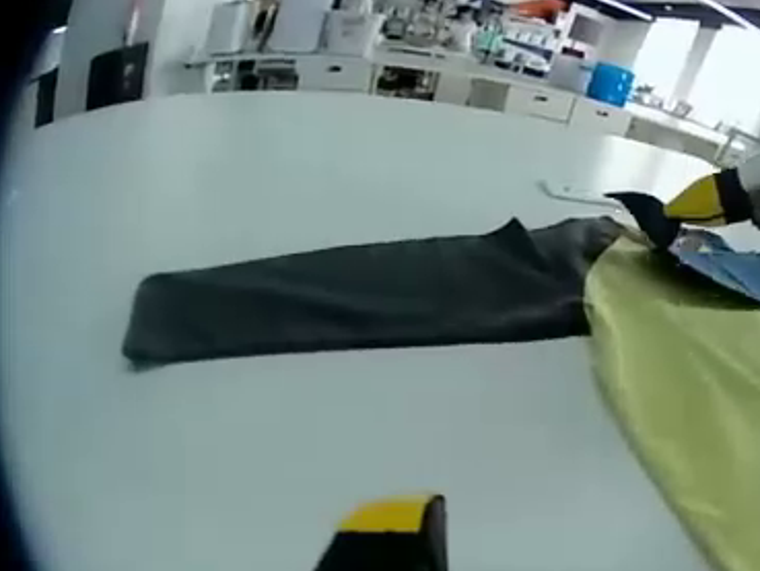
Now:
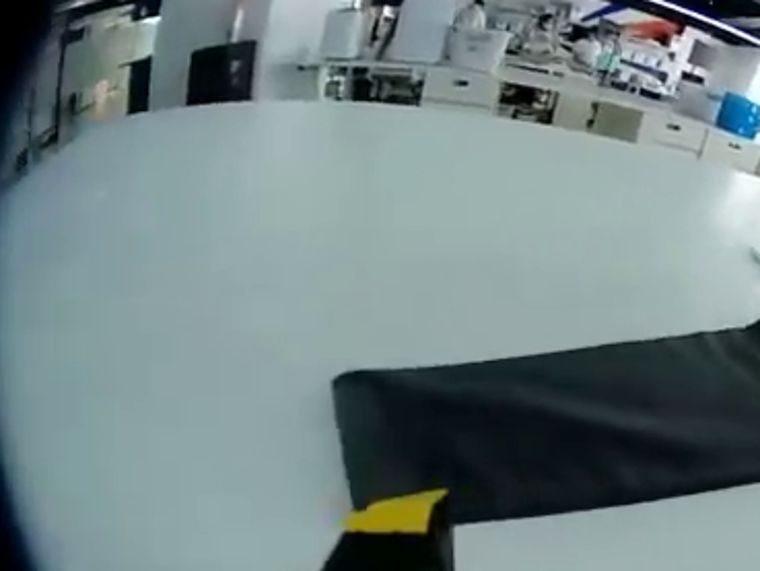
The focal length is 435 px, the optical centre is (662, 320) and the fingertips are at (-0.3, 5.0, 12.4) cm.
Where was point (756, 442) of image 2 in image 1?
[432, 313]
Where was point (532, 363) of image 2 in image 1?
[281, 261]
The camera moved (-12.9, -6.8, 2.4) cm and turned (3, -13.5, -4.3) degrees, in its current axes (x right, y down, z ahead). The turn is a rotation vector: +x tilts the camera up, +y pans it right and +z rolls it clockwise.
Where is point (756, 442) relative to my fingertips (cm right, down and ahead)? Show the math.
Same point in image 1: (432, 313)
Lens distortion: too large to triangulate
Estimated depth ≈ 24.2 cm
Right of the camera ≈ 5.5 cm
Down from the camera ≈ 7.1 cm
Offset = (right, down, depth) - fingertips = (5.5, 7.1, 24.2) - (-0.3, 5.0, 12.4) = (5.8, 2.1, 11.8) cm
Between the fingers? no
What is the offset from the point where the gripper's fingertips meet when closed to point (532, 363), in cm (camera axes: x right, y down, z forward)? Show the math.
Same point in image 1: (281, 261)
Lens distortion: too large to triangulate
Estimated depth ≈ 23.7 cm
Right of the camera ≈ -7.4 cm
Down from the camera ≈ 2.4 cm
Offset = (right, down, depth) - fingertips = (-7.4, 2.4, 23.7) - (-0.3, 5.0, 12.4) = (-7.1, -2.6, 11.3) cm
Between the fingers? no
